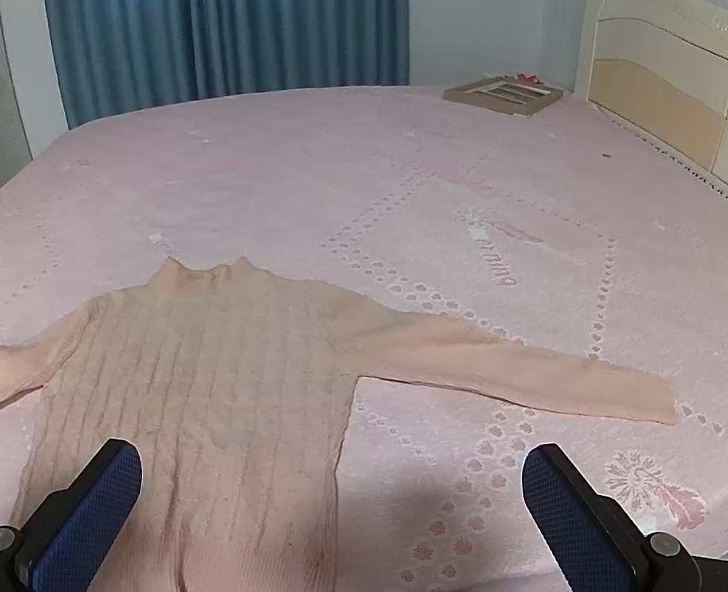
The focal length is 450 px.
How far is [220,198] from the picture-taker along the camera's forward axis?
84.6 centimetres

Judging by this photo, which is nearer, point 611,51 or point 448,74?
point 611,51

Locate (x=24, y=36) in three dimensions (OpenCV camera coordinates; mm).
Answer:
(-1904, -1543, 1704)

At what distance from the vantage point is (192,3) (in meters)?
1.779

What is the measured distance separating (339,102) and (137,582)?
148.3 cm

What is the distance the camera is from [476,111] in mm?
1394

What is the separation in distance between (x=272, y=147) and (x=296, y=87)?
1.307m

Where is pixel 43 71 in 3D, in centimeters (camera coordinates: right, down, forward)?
(-181.8, -133.9, 187.4)

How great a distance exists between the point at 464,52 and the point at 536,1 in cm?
55.8

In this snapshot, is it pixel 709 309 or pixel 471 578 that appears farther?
pixel 709 309

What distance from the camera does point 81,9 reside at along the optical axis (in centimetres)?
166.8

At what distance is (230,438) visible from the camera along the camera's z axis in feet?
1.321

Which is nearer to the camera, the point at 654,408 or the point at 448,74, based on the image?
the point at 654,408

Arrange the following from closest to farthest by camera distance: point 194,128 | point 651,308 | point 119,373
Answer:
point 119,373, point 651,308, point 194,128

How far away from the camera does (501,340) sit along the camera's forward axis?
1.715ft

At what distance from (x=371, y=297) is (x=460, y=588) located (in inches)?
15.15

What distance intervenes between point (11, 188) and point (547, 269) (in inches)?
55.86

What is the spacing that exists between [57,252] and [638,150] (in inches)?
63.60

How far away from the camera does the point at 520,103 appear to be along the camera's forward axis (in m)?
1.477

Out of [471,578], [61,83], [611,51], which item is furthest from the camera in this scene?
[61,83]

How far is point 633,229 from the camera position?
30.81 inches

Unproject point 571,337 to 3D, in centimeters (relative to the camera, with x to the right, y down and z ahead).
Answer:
(27.0, 5.1, 53.8)

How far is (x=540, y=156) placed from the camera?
1072 millimetres
